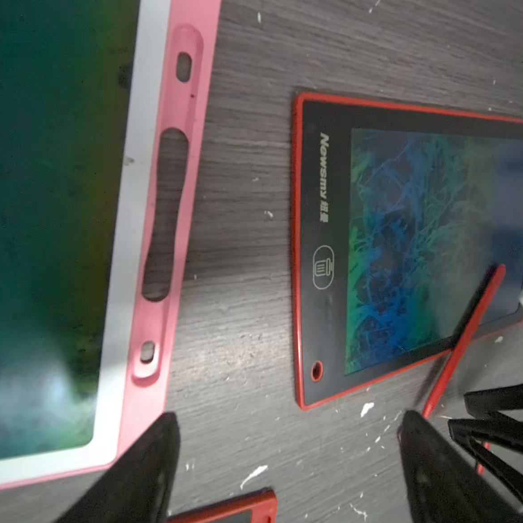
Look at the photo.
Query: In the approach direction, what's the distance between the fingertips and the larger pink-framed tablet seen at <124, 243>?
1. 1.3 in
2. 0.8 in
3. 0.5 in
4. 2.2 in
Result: 1
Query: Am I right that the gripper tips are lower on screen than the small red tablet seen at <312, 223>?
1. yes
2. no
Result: 1
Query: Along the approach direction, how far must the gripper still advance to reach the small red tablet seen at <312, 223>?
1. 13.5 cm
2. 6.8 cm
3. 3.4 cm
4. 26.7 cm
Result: 2
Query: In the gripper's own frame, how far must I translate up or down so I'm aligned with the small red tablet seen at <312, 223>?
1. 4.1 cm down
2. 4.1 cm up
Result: 2
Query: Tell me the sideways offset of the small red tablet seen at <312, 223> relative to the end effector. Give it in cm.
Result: 1.5 cm right
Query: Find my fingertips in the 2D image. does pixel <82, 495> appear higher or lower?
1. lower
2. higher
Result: 1
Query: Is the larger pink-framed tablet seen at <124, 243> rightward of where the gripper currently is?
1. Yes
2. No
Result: 2
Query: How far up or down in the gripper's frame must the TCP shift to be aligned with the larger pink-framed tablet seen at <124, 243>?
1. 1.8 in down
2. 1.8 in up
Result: 2
